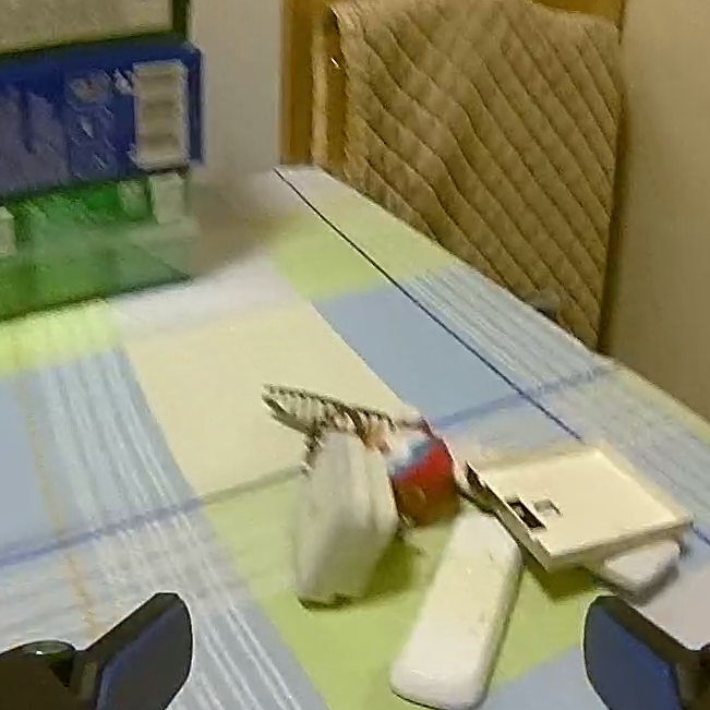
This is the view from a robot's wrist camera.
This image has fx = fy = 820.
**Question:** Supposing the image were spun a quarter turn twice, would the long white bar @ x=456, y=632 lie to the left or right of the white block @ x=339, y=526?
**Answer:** Left

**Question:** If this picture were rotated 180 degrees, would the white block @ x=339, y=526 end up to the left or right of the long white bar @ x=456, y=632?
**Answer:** Right

